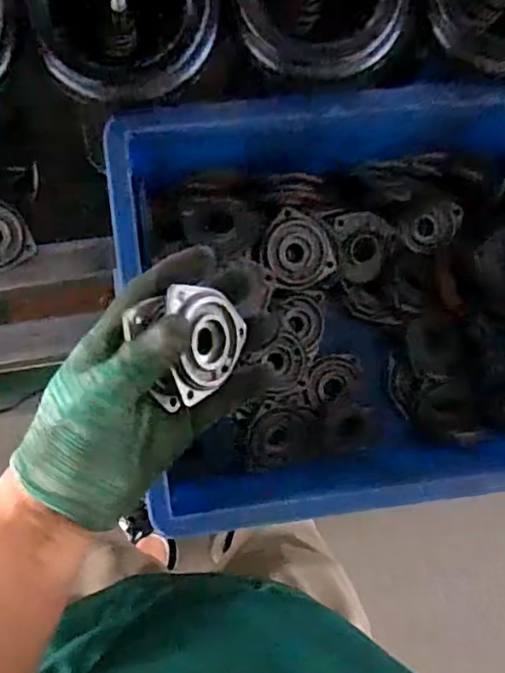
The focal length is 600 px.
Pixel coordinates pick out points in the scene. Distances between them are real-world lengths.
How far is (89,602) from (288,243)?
35.7 centimetres

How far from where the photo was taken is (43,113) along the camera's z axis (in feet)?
1.751

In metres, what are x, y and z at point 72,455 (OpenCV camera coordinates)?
(-0.095, 0.064, 0.303)

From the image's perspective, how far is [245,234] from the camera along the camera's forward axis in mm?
539

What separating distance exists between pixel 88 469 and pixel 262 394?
0.244m

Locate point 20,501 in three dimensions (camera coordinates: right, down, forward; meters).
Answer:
(-0.130, 0.092, 0.312)

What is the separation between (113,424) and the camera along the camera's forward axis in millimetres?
308

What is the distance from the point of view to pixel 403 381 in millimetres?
578

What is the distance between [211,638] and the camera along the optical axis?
0.328m

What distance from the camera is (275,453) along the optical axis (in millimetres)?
542

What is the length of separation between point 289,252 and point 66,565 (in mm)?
319

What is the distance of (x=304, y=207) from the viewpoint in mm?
537

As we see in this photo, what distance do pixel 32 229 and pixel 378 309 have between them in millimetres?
327

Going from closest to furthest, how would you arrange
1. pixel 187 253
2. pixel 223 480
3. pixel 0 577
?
1. pixel 0 577
2. pixel 187 253
3. pixel 223 480

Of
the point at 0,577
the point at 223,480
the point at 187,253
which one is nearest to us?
the point at 0,577

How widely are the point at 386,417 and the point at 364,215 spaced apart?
0.182m

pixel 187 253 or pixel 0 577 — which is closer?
pixel 0 577

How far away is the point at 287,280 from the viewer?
20.83 inches

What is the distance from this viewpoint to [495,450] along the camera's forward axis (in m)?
0.562

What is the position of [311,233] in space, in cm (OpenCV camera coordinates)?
(4.7, -8.3, 54.1)

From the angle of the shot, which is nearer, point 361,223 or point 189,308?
point 189,308

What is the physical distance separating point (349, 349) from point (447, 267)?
10.9 centimetres
